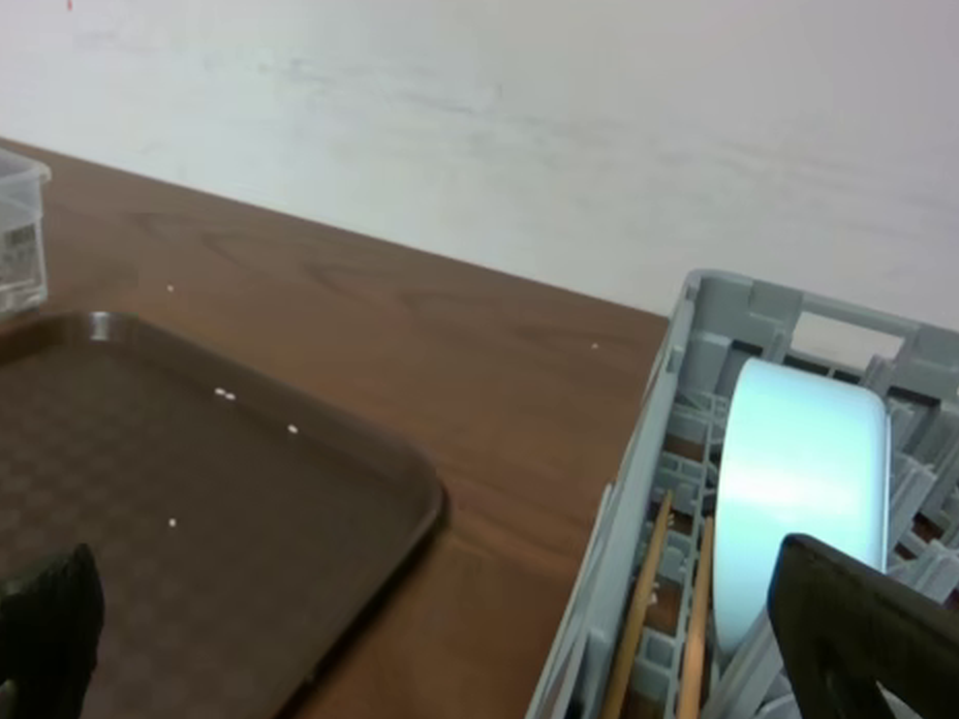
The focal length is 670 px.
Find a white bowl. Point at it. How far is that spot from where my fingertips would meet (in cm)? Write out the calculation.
Where the fingertips would meet: at (428, 596), depth: about 9.5 cm
White bowl: at (805, 457), depth: about 22.5 cm
Forward = object depth - fingertip depth = 22.5 - 9.5 = 13.0 cm
Right of the fingertips: about 12.7 cm
Down from the fingertips: about 0.1 cm
Straight-line distance = sqrt(forward^2 + right^2 + down^2) = sqrt(13.0^2 + 12.7^2 + 0.1^2) = 18.2 cm
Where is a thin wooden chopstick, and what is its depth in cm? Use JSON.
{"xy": [635, 633], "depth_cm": 27.8}
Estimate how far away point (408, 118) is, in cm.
61.3
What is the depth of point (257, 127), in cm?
67.5
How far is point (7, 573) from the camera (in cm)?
28.4
